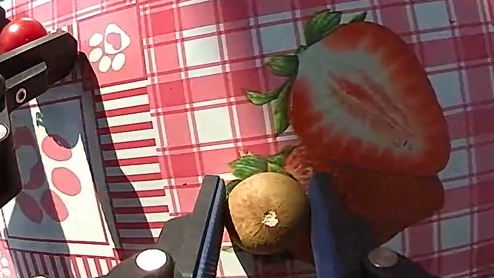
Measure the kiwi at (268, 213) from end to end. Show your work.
Real size ≈ 2.3 cm
Opposite edges: (227, 213), (308, 213)
Size in the image = 308 − 227 = 81 px
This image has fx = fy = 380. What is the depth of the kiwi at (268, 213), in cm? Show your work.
Depth = focal length × real size / size in the image = 380 × 2.3 / 81 = 10.8 cm
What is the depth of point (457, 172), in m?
0.116
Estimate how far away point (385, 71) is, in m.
0.121
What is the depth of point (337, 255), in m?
0.079
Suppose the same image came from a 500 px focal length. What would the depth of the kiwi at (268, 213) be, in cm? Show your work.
Depth = focal length × real size / size in the image = 500 × 2.3 / 81 = 14.2 cm
